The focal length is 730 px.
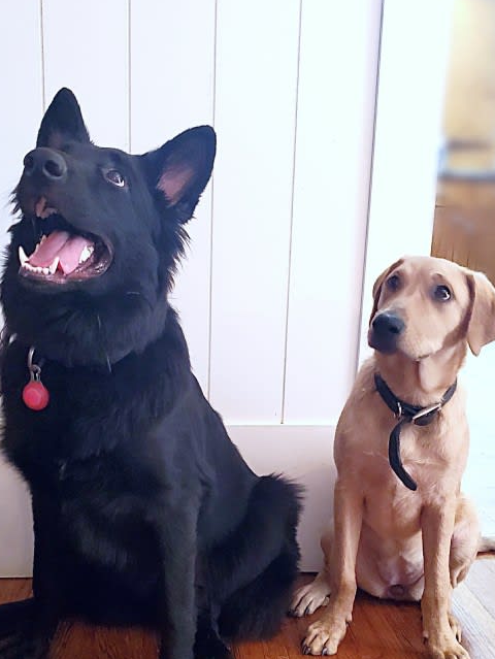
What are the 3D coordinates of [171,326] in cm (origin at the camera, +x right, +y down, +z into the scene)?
(-14, 0, 141)

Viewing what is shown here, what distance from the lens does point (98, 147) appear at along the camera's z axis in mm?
1296

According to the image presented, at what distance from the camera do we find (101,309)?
4.17 feet

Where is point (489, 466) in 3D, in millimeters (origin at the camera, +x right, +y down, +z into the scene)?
(668, 378, 1976)

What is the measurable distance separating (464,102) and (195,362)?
0.85 m

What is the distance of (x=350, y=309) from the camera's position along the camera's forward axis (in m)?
1.77

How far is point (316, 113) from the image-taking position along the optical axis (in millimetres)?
1700

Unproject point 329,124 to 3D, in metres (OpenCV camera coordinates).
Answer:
(0.19, -0.46, 1.70)

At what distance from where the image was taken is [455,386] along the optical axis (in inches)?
58.3

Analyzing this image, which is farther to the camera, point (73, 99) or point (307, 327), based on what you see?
point (307, 327)

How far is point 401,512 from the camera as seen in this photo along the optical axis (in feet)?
4.83

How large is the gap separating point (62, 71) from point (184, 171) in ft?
1.56

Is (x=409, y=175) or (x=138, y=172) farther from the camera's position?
(x=409, y=175)

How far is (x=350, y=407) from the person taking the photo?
60.3 inches

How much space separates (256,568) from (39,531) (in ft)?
1.50

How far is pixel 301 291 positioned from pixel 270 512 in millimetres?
529

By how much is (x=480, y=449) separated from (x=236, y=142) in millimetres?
1036

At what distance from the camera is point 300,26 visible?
167 centimetres

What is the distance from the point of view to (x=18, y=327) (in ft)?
4.27

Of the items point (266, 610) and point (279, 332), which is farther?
point (279, 332)

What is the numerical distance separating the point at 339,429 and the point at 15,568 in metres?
0.87
